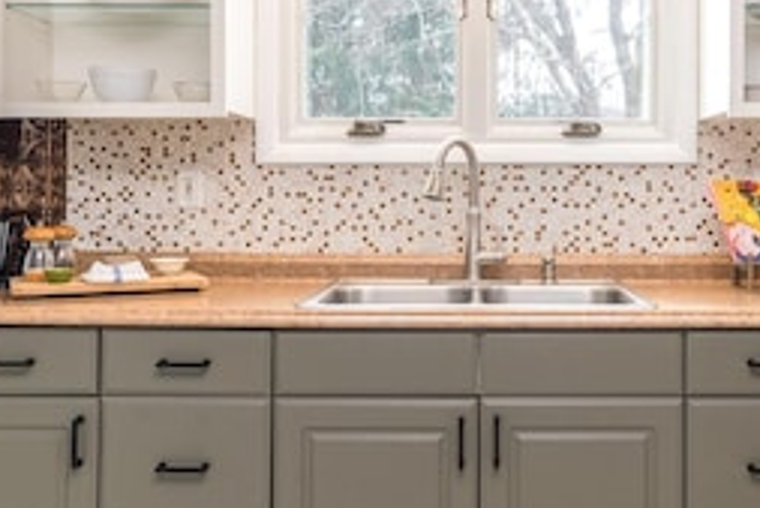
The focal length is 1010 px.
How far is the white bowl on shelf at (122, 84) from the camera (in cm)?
258.4
